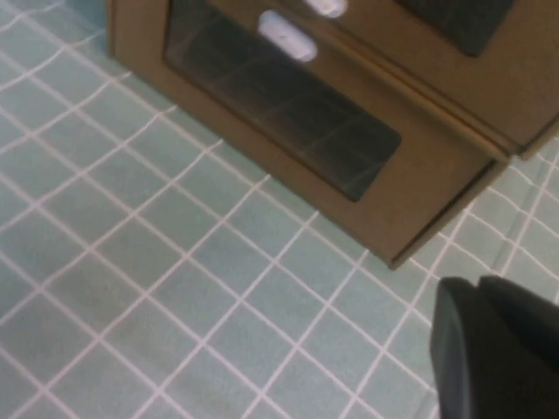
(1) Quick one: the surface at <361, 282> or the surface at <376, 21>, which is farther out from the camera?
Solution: The surface at <361, 282>.
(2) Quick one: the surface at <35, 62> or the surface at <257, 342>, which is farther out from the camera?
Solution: The surface at <35, 62>.
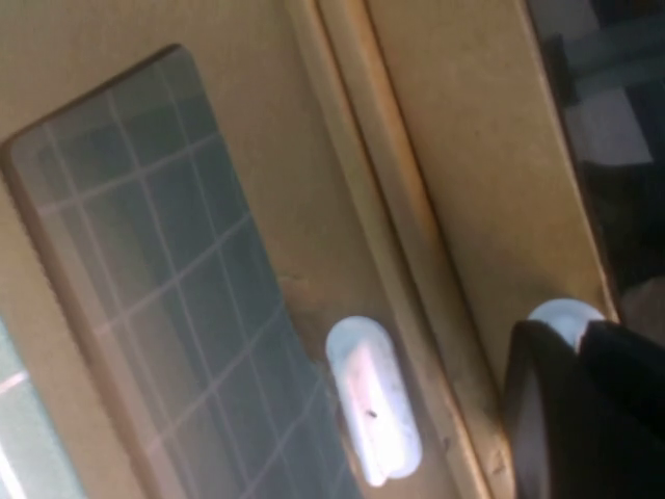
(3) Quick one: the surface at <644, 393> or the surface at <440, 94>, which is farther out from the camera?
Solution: The surface at <440, 94>.
